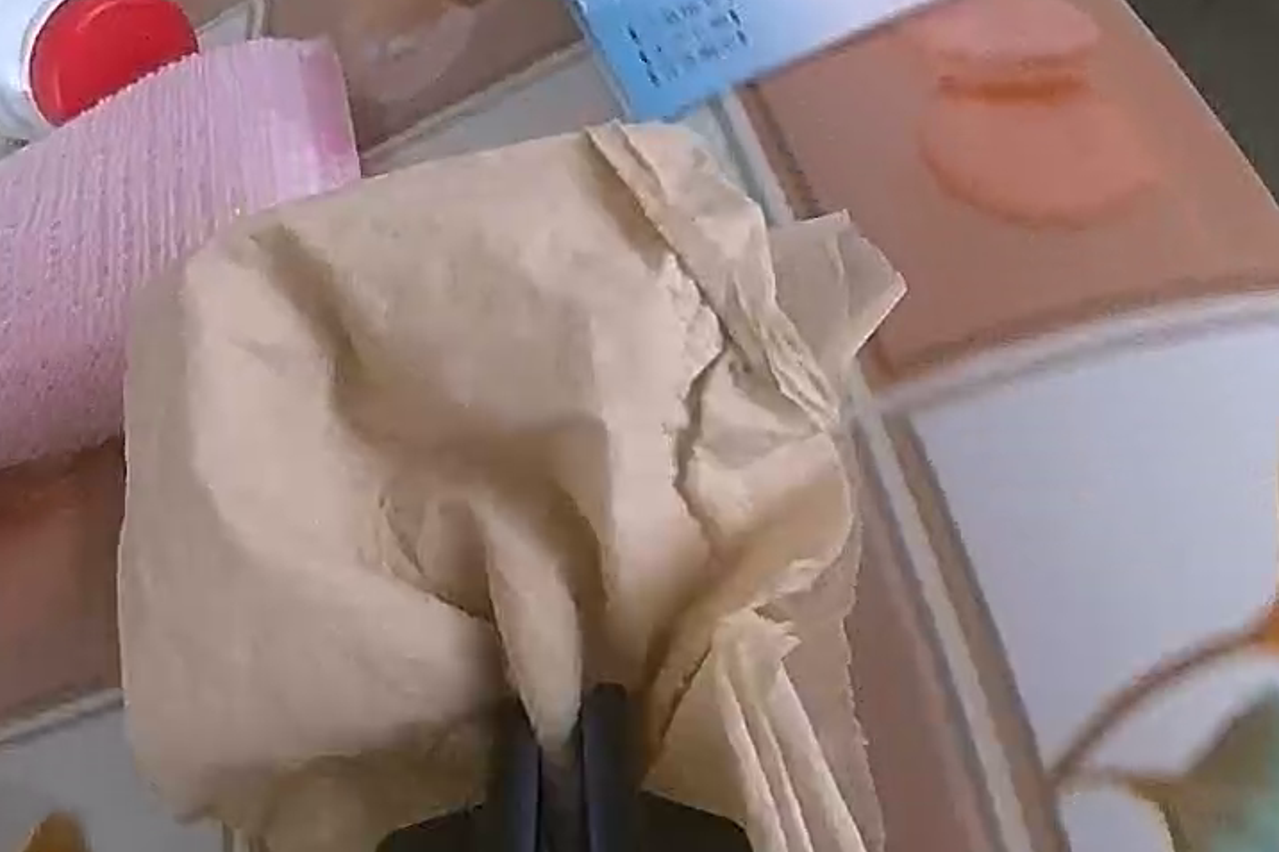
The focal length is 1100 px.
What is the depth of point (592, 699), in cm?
10.8
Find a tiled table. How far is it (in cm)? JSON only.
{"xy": [1242, 540], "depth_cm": 11.3}
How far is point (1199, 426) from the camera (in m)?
0.121
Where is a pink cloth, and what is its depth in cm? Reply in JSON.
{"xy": [117, 236], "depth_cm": 17.7}
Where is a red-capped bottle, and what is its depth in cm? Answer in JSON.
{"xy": [9, 31], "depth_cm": 23.3}
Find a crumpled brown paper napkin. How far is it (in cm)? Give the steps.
Pixel: (456, 433)
Endpoints: (118, 570), (857, 504)
Apparent size = √((857 - 118)² + (570 - 504)²) = 742 px
True size ≈ 7.8 cm
Depth = focal length · true size / apparent size = 1100 · 7.8 / 742 = 11.6 cm
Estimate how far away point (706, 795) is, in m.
0.102
